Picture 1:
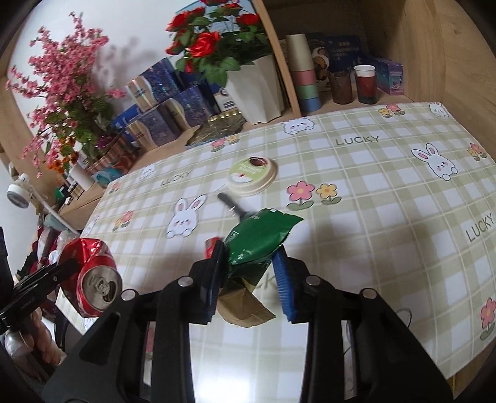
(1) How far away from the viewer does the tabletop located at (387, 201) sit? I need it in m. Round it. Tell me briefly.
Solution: Roughly 0.21 metres from the viewpoint.
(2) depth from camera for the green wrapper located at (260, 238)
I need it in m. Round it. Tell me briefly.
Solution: Estimated at 0.10 metres.
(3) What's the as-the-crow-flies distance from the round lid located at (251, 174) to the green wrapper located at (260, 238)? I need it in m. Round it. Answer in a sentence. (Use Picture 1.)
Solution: The distance is about 0.22 metres.
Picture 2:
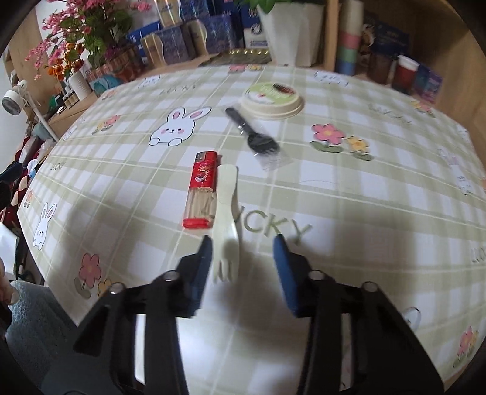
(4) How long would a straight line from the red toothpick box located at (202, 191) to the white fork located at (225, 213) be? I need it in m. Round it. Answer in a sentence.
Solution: It's about 0.03 metres.
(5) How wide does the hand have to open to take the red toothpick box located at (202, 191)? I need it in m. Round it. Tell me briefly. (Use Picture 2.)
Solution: Around 0.03 metres across.
